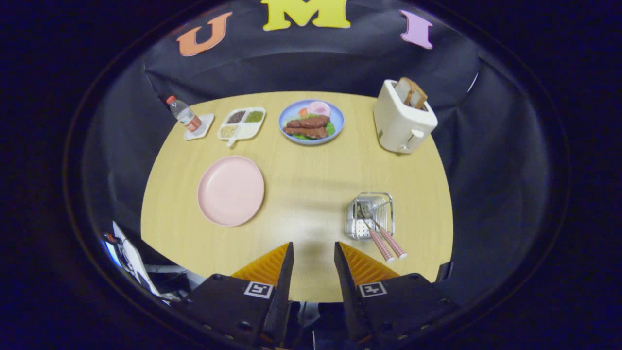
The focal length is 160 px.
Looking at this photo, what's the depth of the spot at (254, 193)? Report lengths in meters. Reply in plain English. Roughly 0.372 metres.
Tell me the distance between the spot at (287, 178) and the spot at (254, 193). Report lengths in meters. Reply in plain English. approx 0.098 metres
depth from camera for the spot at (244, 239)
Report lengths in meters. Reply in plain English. It's 0.330 metres away.
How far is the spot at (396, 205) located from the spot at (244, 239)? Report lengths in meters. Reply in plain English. I get 0.399 metres.
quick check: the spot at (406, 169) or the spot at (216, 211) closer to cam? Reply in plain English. Looks like the spot at (216, 211).
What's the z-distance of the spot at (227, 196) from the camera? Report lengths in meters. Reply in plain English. I'd say 0.369 metres.
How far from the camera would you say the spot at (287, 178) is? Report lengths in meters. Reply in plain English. Depth: 0.402 metres.
